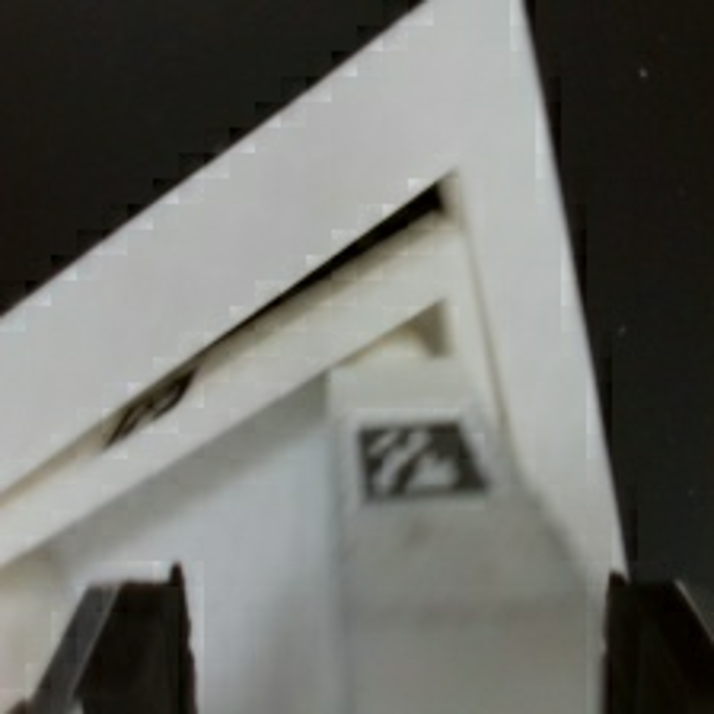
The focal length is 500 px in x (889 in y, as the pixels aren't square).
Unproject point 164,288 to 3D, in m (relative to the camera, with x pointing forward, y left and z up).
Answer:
(0.111, 0.044, 0.008)

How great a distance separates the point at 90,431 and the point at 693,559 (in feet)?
0.575

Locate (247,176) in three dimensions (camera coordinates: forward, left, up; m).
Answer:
(0.109, 0.025, 0.021)

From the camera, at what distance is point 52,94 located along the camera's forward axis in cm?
13.0

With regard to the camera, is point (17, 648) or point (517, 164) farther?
point (17, 648)

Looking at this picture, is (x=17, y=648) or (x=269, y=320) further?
(x=17, y=648)

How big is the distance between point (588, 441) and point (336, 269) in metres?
0.064

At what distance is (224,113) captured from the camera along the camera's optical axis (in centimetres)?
13.4

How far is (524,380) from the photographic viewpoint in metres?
0.117

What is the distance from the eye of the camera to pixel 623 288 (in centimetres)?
14.6

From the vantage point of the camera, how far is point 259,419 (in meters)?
0.144

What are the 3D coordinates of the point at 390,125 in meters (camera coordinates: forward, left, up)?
(0.109, -0.006, 0.027)

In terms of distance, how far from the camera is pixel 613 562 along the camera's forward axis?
123mm

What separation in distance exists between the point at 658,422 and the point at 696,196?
38 millimetres

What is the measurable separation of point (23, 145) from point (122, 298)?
0.157 ft

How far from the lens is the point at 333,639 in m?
0.154

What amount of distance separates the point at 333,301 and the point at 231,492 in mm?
54

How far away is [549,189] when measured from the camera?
0.112 meters

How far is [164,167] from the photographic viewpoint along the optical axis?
0.135m

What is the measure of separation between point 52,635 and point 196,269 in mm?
87

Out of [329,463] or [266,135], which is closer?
[266,135]
